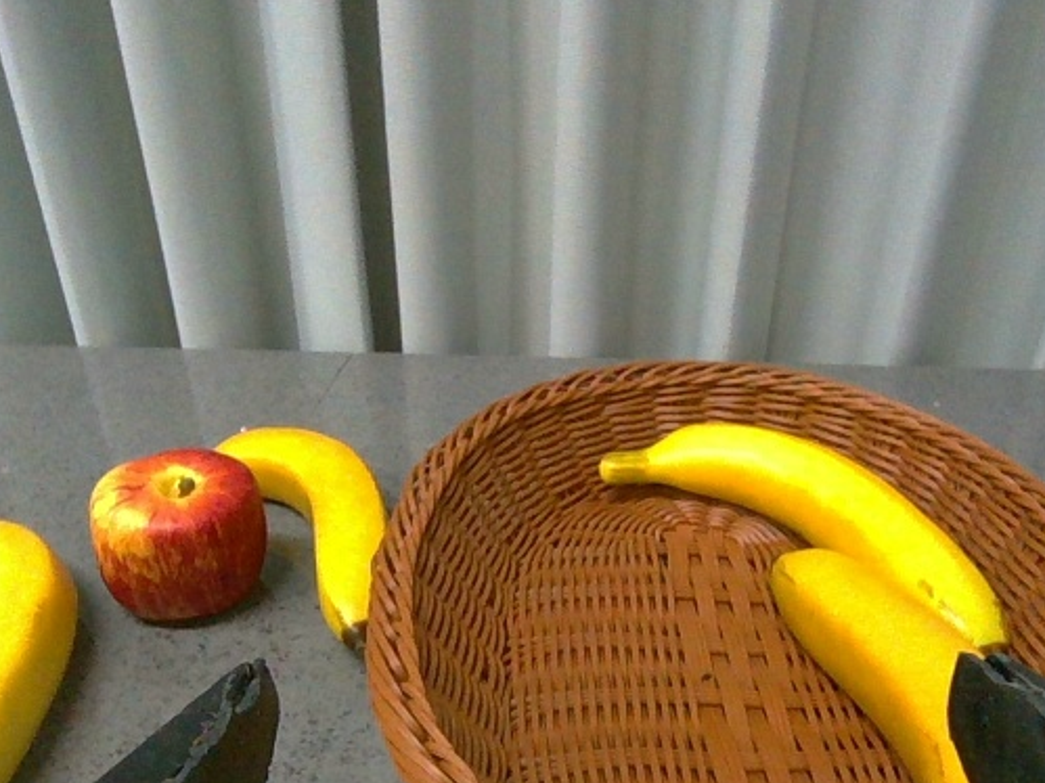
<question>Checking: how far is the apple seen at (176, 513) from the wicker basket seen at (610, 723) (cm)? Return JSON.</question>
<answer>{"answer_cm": 19.1}</answer>
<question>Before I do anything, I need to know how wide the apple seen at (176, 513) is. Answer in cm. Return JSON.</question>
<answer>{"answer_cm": 6.8}</answer>
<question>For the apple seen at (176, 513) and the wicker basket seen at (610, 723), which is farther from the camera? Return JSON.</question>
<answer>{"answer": "apple"}</answer>
